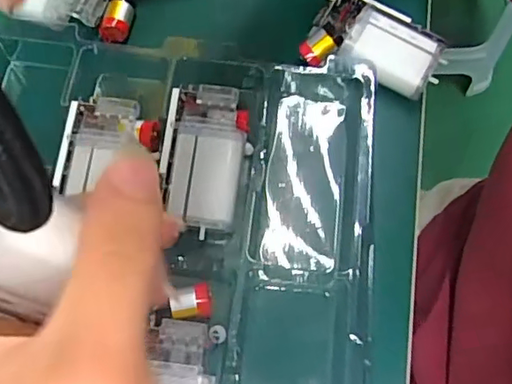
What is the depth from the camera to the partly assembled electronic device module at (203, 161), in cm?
30.6
